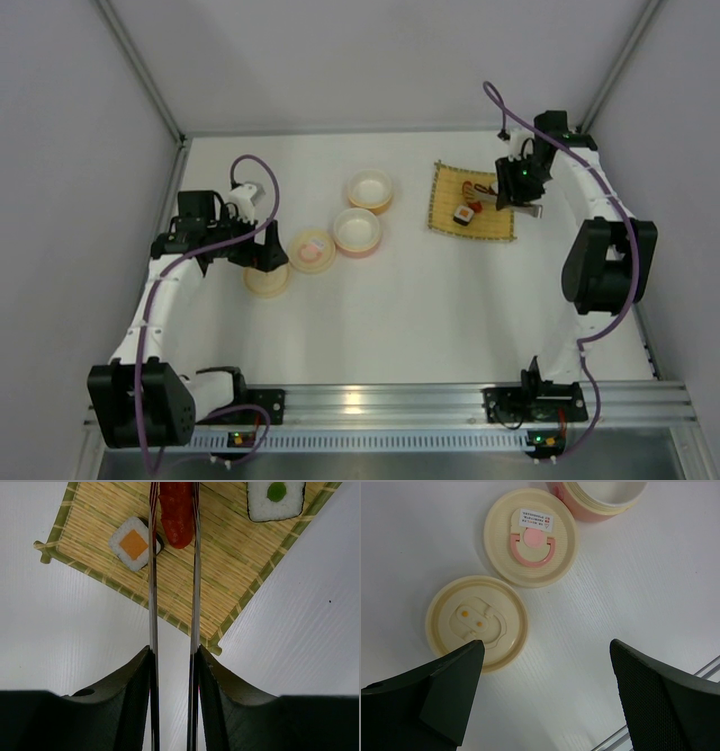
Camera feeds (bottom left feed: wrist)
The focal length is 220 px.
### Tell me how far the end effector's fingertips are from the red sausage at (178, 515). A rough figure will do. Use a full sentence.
The distance from the fingertips to the red sausage at (178, 515) is 11 centimeters.

